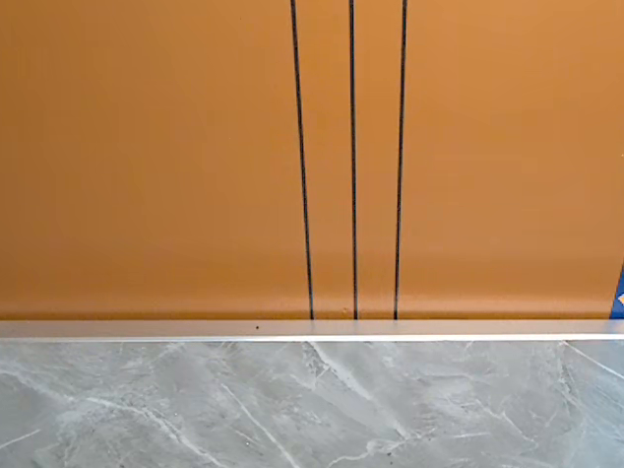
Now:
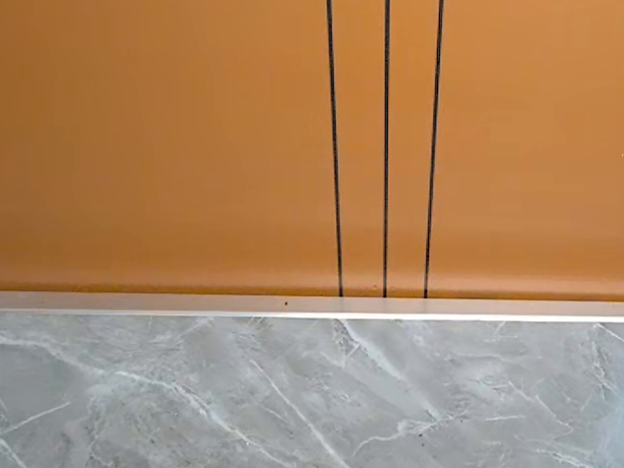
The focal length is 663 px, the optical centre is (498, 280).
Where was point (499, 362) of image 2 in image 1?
[467, 380]
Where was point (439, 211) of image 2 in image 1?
[407, 234]
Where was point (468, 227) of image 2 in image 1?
[437, 249]
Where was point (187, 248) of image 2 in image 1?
[158, 275]
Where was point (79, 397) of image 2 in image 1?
[49, 424]
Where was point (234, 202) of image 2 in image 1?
[205, 229]
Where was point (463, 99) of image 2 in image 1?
[427, 126]
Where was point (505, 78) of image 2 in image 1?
[467, 106]
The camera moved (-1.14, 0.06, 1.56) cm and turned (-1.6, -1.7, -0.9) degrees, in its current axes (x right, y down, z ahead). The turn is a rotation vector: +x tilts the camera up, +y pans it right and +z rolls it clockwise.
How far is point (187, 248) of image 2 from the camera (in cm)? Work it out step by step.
Match in image 1: (158, 275)
Lens distortion: small
With the camera's turn undone = (158, 275) rotated by (1.6, 1.7, 0.9) degrees = (183, 252)
Shift in x = 183 − 187 = -4 px, too small to triangulate
Estimated depth ≈ 53.3 cm
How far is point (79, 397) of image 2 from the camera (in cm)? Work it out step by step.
Match in image 1: (49, 424)
Lens distortion: small, but non-square pixels can throw off triangulation
Estimated depth ≈ 44.3 cm
